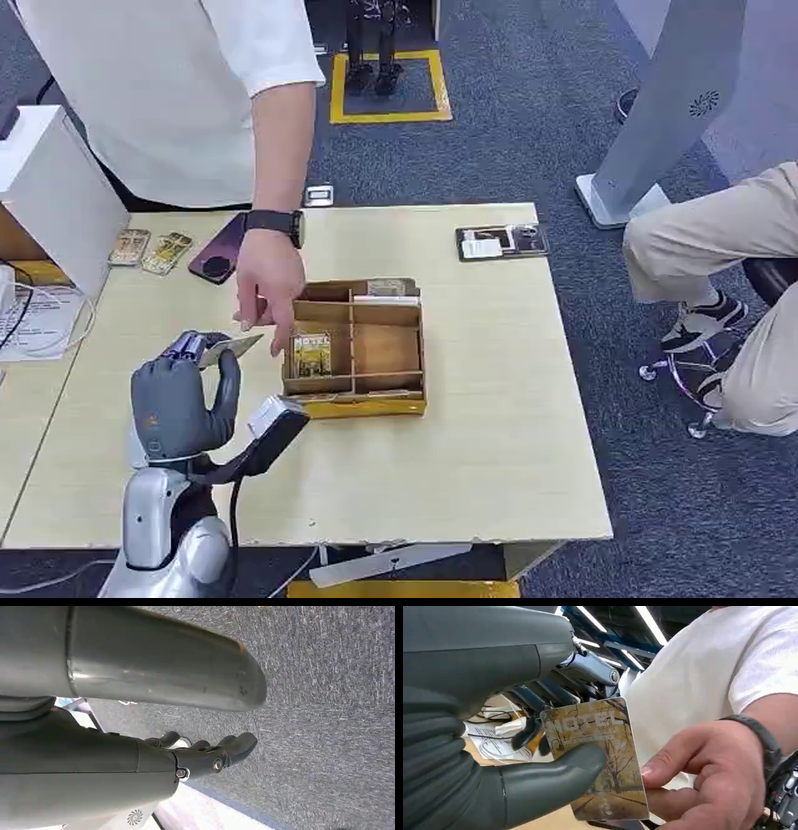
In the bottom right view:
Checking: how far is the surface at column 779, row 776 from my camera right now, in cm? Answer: 145.9 cm
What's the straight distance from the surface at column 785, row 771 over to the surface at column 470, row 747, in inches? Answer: 76.3 in
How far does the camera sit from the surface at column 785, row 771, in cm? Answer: 144.1 cm
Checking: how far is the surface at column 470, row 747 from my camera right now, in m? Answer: 0.445 m
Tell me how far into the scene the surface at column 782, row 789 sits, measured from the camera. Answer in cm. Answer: 143.1 cm
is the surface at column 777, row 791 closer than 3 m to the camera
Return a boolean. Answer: true
